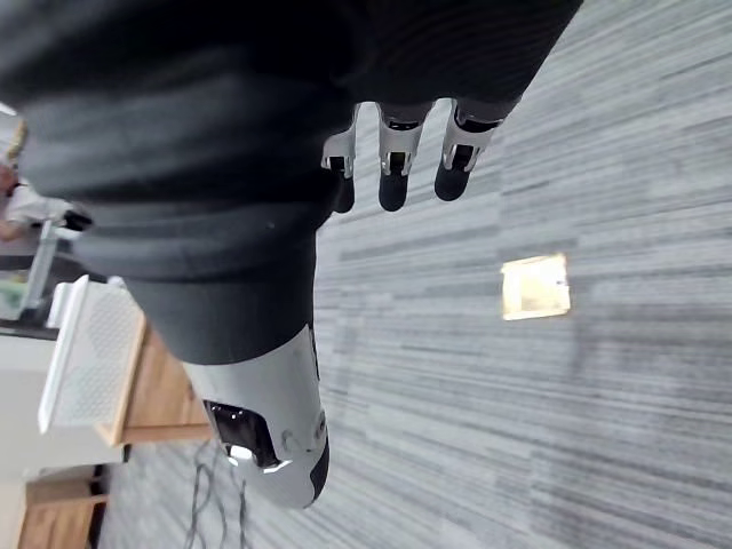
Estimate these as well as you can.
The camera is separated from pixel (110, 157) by 4 cm.
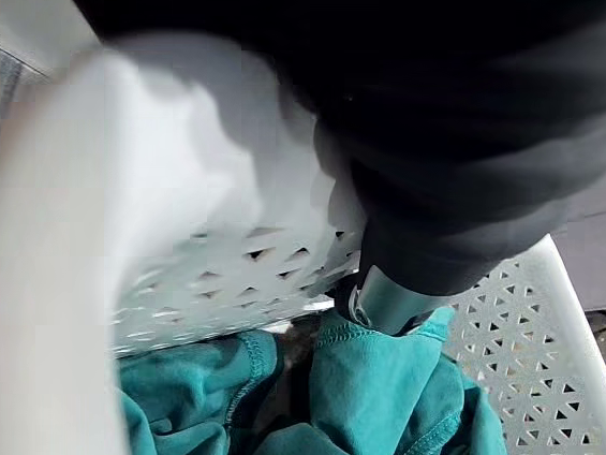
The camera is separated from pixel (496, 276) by 21 cm.
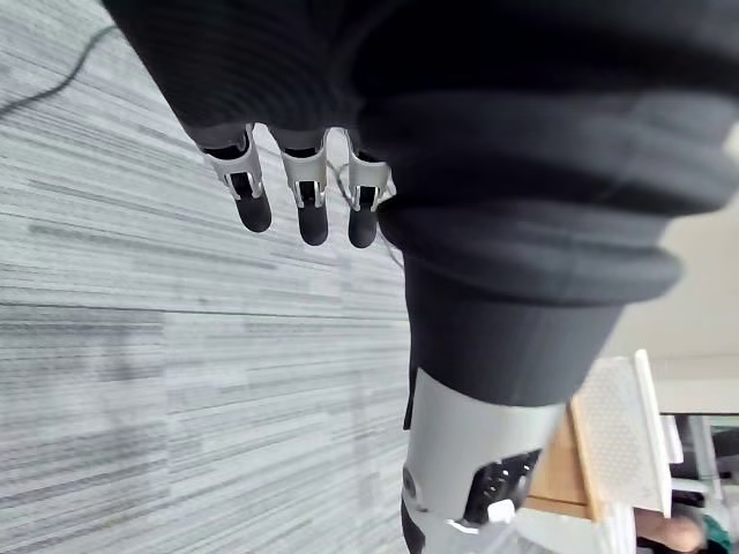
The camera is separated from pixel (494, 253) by 5 cm.
